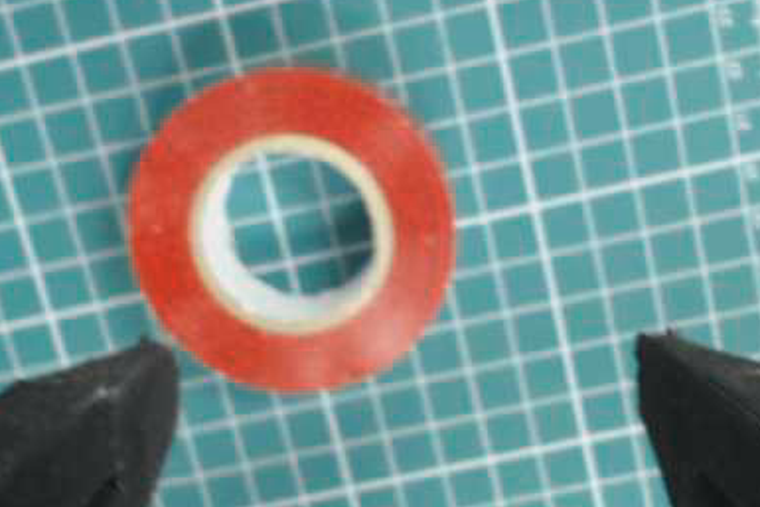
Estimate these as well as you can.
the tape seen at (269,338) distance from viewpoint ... 25.2 cm
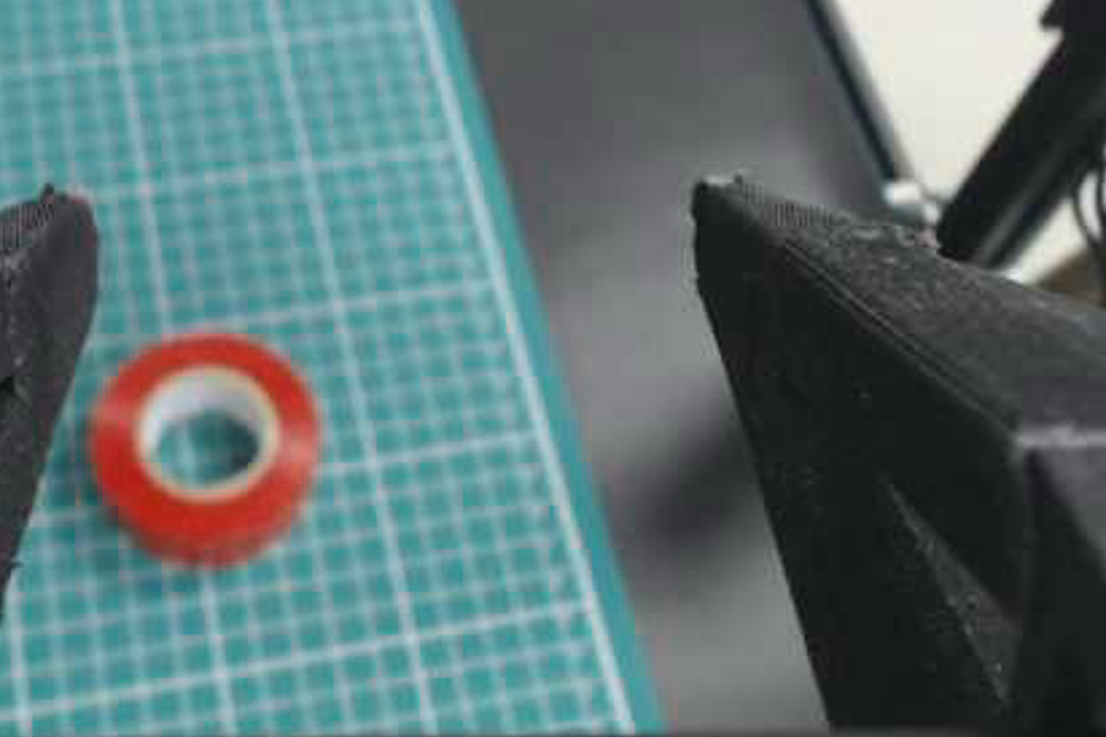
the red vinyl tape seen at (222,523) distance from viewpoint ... 44.9 cm
